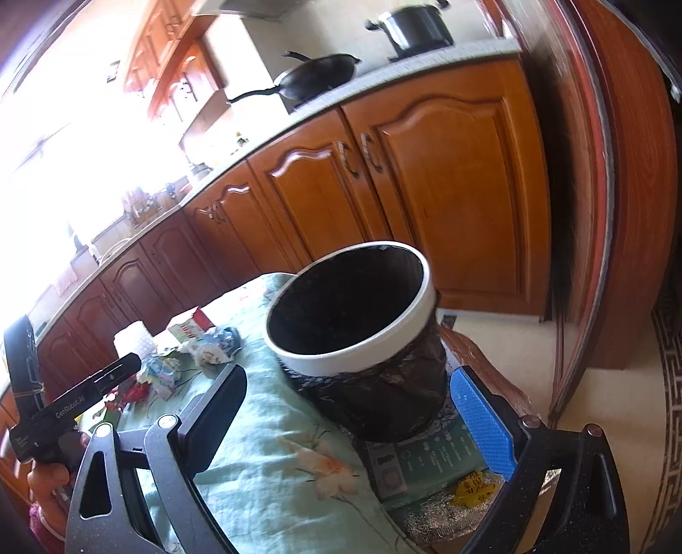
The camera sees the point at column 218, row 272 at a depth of 163.4 cm.
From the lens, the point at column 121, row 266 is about 111.9 cm away.
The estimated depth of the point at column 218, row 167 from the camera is 92.5 cm.
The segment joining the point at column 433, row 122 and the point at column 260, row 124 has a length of 93.9 cm.
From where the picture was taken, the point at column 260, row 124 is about 103.2 cm away.
